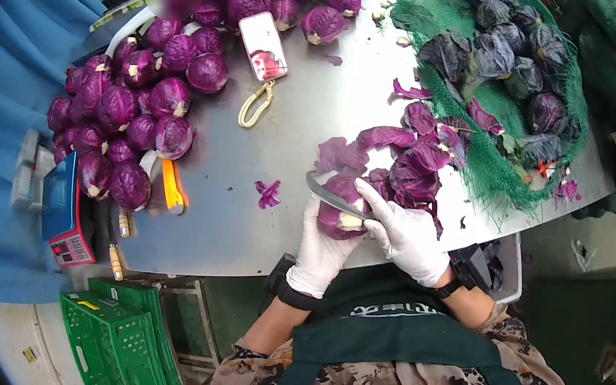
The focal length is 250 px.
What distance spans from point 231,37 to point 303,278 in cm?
65.5

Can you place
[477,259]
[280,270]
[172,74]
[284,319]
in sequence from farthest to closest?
1. [172,74]
2. [280,270]
3. [284,319]
4. [477,259]

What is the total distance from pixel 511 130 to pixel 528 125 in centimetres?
9.2

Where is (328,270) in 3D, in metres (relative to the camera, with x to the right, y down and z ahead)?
(0.026, 0.106, 0.320)

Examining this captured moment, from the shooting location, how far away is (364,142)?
0.446m

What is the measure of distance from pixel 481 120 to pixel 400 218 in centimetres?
35.4

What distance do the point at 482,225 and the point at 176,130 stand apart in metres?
0.637

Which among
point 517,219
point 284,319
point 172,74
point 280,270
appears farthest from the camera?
point 172,74

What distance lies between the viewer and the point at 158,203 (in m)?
0.495

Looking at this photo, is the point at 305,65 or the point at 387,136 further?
the point at 305,65

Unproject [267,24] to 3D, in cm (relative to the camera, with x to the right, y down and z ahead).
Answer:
(-9.6, -36.0, 44.0)

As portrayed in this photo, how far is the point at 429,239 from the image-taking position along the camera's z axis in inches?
11.52

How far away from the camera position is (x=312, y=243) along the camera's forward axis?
0.313 metres

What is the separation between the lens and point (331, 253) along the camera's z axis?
337 mm

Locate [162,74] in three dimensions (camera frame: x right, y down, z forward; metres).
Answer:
(-0.368, -0.283, 0.480)

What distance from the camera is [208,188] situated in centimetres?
48.5

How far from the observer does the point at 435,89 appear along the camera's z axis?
418mm

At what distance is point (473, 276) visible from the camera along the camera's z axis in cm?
25.7

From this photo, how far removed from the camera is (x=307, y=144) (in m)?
0.466

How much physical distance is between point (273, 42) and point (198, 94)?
22.8 centimetres

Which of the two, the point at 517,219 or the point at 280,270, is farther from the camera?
the point at 517,219

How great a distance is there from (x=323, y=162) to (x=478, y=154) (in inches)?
11.90

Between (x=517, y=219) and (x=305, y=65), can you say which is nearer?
(x=517, y=219)
